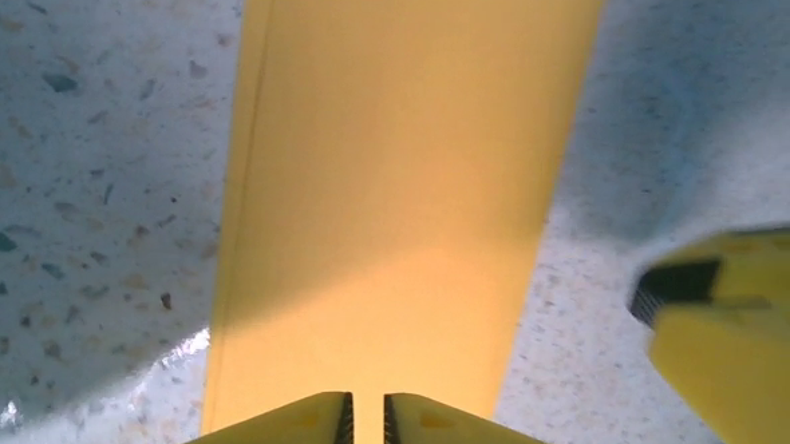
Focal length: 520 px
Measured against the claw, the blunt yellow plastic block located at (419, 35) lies right.
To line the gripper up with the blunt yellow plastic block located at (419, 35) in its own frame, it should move 1.0 cm right and 5.8 cm up.
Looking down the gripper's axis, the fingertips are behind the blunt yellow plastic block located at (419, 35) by 5.3 cm.
